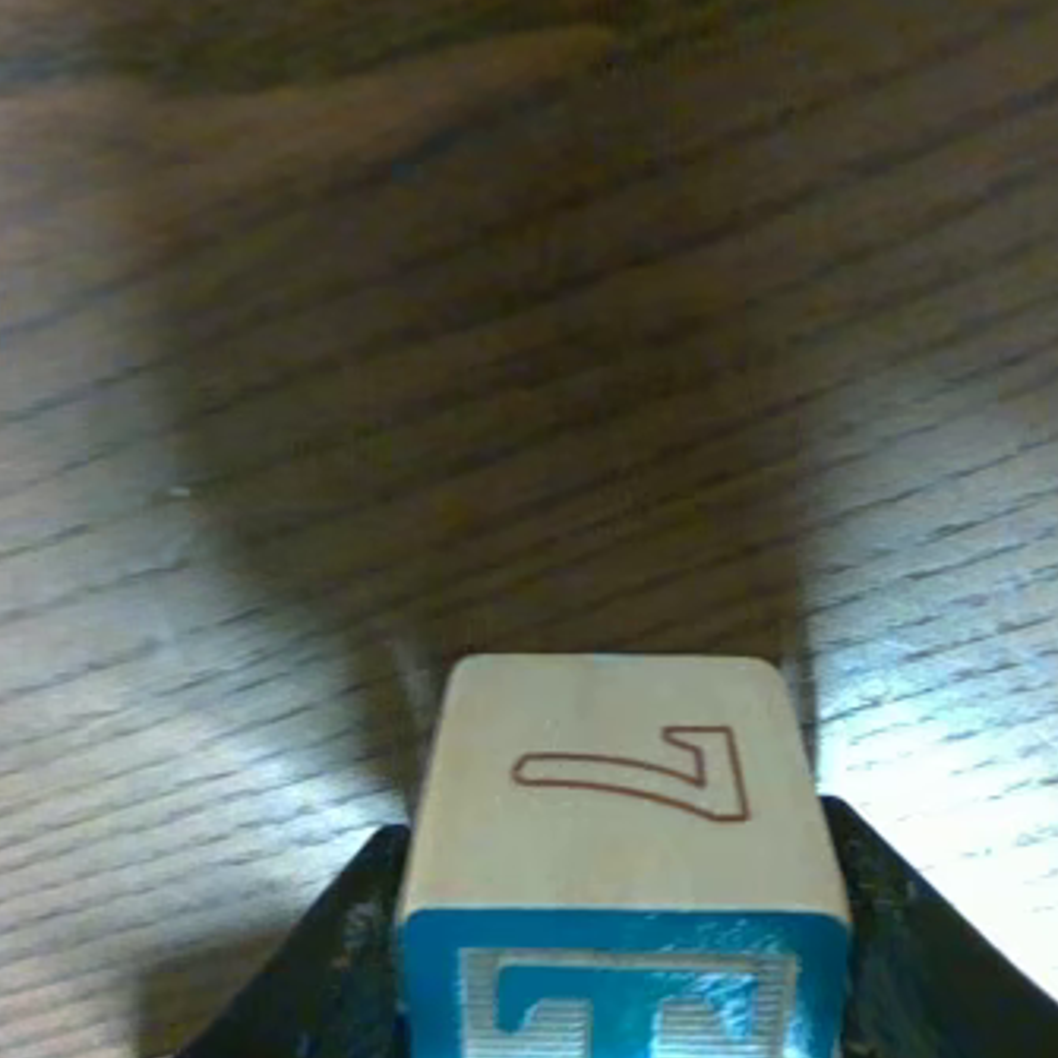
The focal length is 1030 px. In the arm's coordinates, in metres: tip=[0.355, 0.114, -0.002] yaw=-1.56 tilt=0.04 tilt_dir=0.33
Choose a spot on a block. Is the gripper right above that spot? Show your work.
Block: pixel (626, 920)
Going straight down, the gripper lands at: (581, 902)
Error right in the picture ~ 0.003 m
Error up in the picture ~ 0.016 m
Picture right, in the arm's axes = (cos(yaw), sin(yaw)) = (cos(-1.56), sin(-1.56)) = (0.011, -1.000)
Picture up, in the arm's axes = (-sin(yaw), cos(yaw)) = (1.000, 0.011)
Move = error right * picture right + error up * picture up = 0.003 * (0.011, -1.000) + 0.016 * (1.000, 0.011) = (0.016, -0.003) m
New position = tip + move = (0.355, 0.114) + (0.016, -0.003) = (0.371, 0.111) m
Length of the move = sqrt(0.016**2 + (-0.003)**2) = 0.016 m
Lined up (within 0.02 m)? 0.016 < 0.02, so yes
